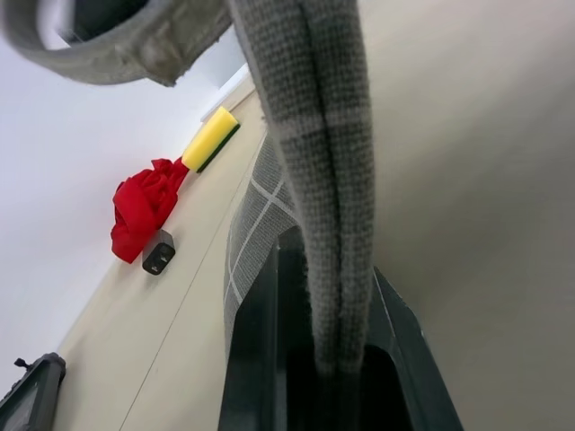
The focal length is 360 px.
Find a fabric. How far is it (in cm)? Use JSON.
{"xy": [145, 199], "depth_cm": 51.9}
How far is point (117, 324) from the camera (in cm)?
44.2
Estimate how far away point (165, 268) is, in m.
0.409
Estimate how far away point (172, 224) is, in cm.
50.4
